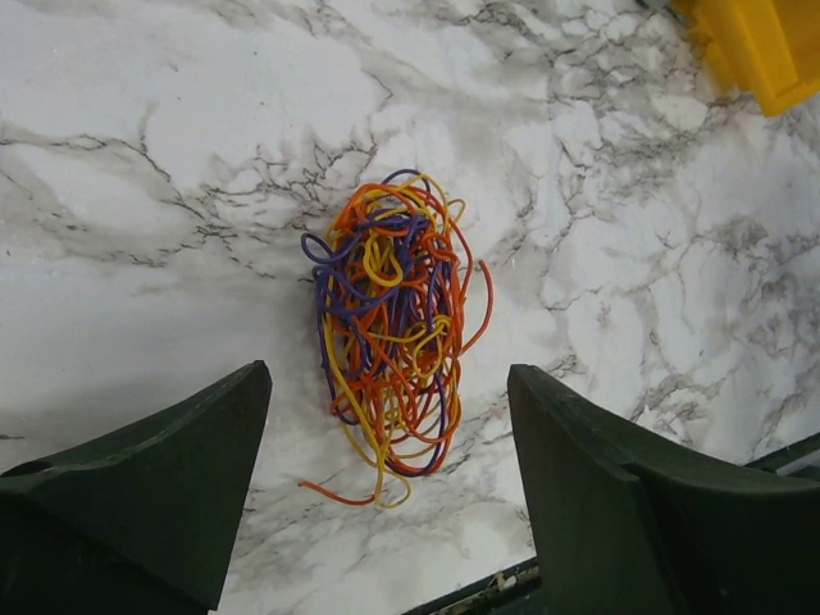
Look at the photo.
how far forward must the claw go to be level with the yellow bin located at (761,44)
Reply in plain English. 11.3 inches forward.
What's the left-right separation from the fingertips to the yellow bin? Reply in plain English. Best guess: 9.9 inches to the right.
